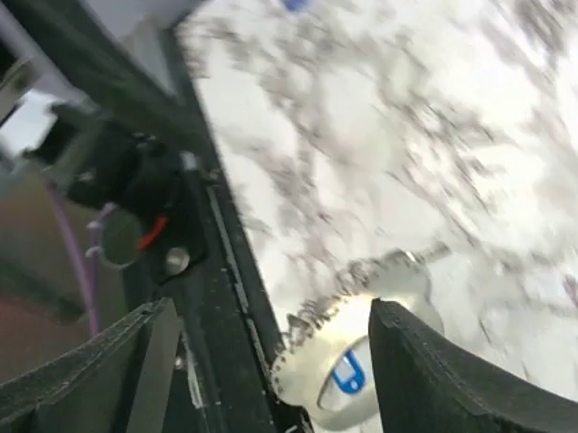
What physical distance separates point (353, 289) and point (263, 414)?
12.6 centimetres

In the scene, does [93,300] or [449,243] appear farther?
[93,300]

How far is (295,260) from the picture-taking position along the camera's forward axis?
1.520 ft

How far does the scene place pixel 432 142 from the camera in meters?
0.431

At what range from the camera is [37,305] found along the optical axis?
15.5 centimetres

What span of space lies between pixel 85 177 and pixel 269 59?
0.232 metres

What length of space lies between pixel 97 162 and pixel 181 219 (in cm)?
11.2

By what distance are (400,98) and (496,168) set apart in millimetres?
112

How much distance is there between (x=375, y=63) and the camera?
19.42 inches

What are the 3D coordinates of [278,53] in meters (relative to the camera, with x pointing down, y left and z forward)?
(-0.171, 0.011, 0.570)

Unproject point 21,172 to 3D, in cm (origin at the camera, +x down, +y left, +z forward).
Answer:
(-6.4, 39.1, 78.0)

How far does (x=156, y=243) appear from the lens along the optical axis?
22.10 inches

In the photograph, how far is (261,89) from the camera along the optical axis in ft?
1.852

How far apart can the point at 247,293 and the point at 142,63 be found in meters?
0.387

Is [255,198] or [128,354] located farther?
[255,198]

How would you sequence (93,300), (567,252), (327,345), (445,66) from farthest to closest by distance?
(93,300) > (445,66) > (327,345) > (567,252)

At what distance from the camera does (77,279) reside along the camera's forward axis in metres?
0.615

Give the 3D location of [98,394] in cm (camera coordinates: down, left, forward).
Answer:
(3.0, 3.2, 8.9)

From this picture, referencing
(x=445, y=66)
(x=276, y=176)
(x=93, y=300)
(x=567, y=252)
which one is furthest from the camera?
(x=93, y=300)

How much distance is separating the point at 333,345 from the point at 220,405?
11.8 cm

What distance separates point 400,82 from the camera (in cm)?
47.1

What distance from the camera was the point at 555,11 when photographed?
41.5cm

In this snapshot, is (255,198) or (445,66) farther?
(255,198)
